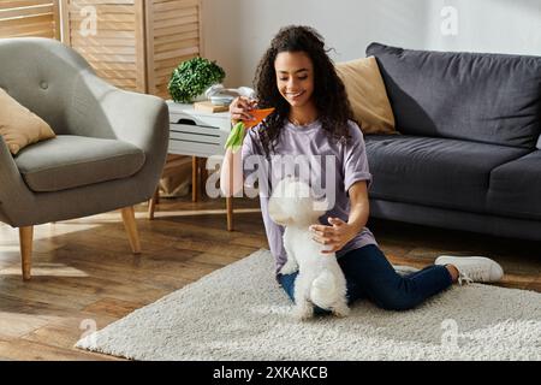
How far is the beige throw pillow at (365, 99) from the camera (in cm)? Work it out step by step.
Edges: (354, 59), (379, 133)
True size ≈ 31.7 cm
Size in the image = √((379 - 354)² + (133 - 59)²) = 78 px
Focal length ≈ 1010 px
Depth = focal length · true size / size in the image = 1010 · 31.7 / 78 = 410.5 cm
